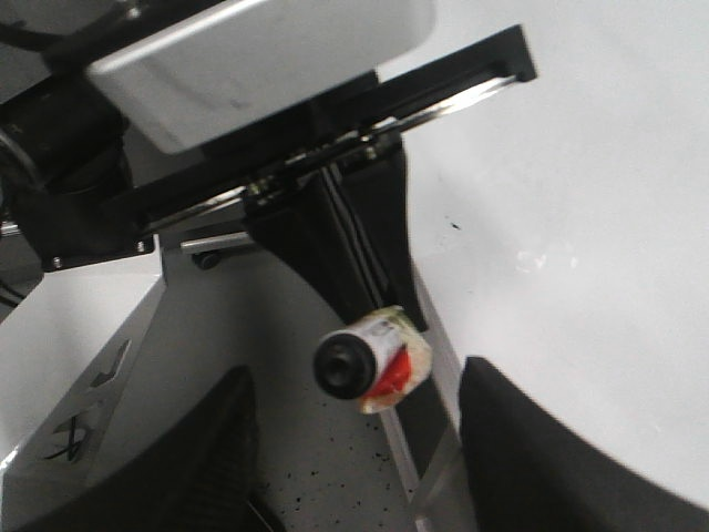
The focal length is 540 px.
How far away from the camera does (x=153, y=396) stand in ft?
3.915

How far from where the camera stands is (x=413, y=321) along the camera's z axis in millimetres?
202

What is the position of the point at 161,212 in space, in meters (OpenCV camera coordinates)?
(-0.069, -0.015, 0.190)

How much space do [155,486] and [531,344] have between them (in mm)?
263

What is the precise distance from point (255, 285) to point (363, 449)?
503mm

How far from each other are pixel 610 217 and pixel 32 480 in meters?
0.485

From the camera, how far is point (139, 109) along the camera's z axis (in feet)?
0.378

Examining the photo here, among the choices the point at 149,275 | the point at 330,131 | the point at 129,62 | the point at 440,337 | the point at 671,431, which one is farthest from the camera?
the point at 149,275

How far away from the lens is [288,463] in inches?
42.11

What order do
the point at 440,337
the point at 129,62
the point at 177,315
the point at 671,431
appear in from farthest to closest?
the point at 177,315, the point at 440,337, the point at 671,431, the point at 129,62

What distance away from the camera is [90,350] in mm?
451

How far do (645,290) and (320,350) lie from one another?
0.213m

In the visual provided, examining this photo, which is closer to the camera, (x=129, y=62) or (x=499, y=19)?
(x=129, y=62)

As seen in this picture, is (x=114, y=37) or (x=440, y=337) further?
(x=440, y=337)

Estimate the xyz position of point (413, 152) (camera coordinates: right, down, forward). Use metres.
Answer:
(0.040, -0.075, 0.400)

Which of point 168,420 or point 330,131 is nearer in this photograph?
point 330,131

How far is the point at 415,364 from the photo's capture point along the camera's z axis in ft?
0.513

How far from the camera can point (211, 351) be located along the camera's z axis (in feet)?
4.140

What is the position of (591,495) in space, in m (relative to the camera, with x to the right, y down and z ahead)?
(0.028, 0.029, 0.067)

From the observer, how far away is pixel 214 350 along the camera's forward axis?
126.4 cm

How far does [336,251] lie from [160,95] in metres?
0.088

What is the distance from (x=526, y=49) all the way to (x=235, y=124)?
111 mm

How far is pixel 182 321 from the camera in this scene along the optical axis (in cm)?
130.1
